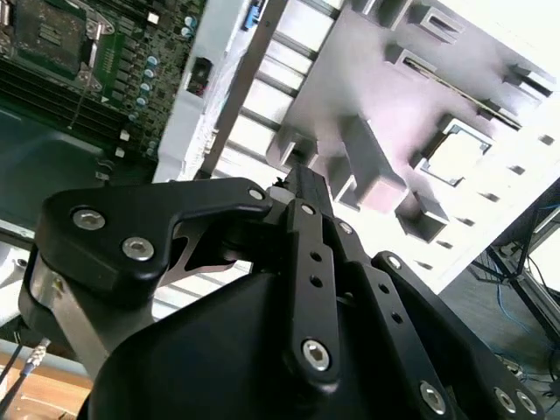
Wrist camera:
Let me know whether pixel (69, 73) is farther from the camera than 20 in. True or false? False.
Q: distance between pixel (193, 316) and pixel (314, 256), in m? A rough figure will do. They're about 0.04 m apart.
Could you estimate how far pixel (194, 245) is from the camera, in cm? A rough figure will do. It's 10 cm away.
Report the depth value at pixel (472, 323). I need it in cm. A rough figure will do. Around 169 cm.
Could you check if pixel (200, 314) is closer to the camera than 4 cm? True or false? False.
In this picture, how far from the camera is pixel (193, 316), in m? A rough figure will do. The depth is 0.07 m.
